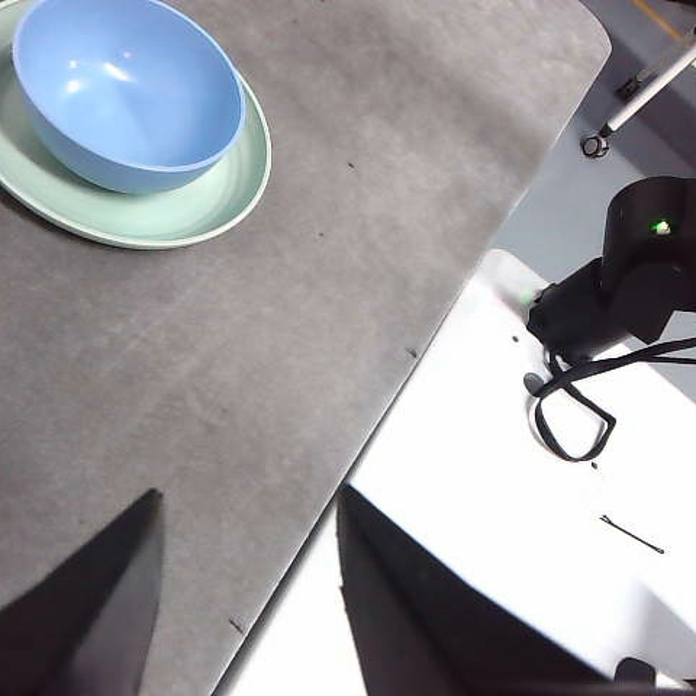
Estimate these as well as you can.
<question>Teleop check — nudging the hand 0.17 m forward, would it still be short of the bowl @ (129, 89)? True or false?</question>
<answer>true</answer>
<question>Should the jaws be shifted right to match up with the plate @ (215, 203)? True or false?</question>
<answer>false</answer>
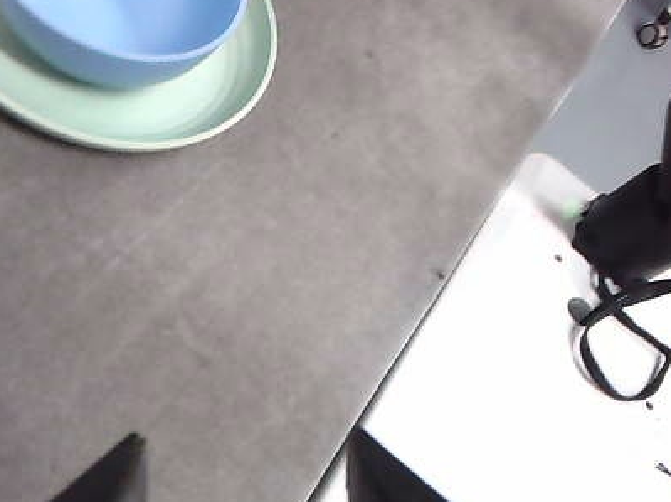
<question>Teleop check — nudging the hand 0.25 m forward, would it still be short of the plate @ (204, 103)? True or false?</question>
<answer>true</answer>
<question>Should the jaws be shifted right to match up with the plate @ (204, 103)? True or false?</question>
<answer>false</answer>
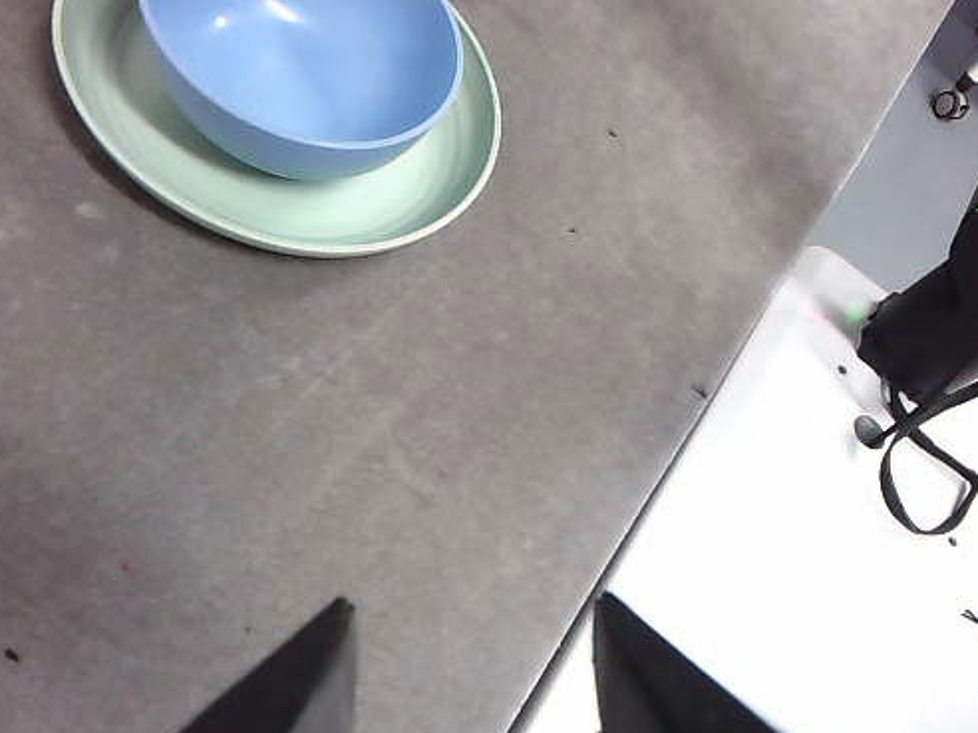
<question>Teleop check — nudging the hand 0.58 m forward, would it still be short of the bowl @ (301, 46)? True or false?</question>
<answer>false</answer>
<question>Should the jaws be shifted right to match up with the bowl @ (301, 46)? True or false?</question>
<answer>false</answer>
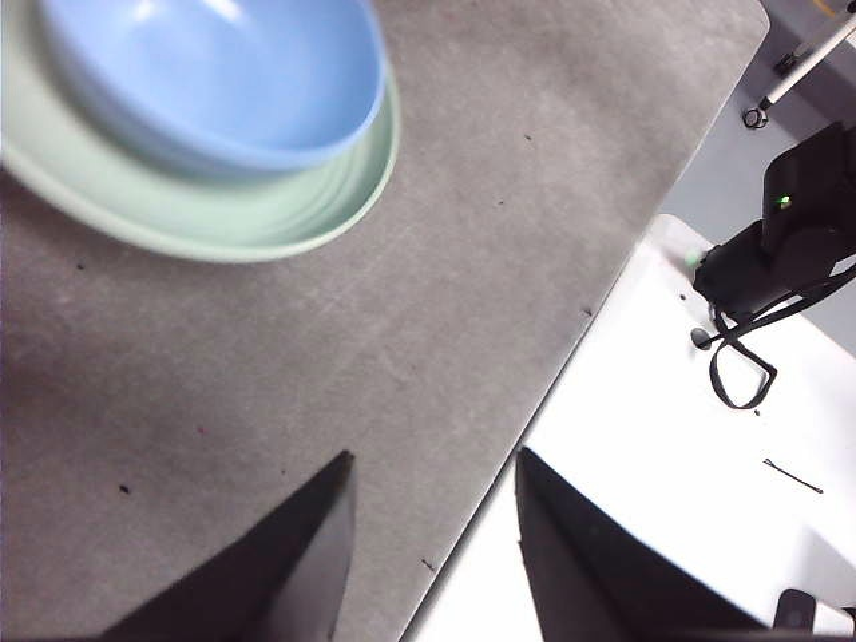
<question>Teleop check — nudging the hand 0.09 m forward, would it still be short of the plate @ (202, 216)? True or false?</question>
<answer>true</answer>
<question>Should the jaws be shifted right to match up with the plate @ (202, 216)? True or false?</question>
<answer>false</answer>
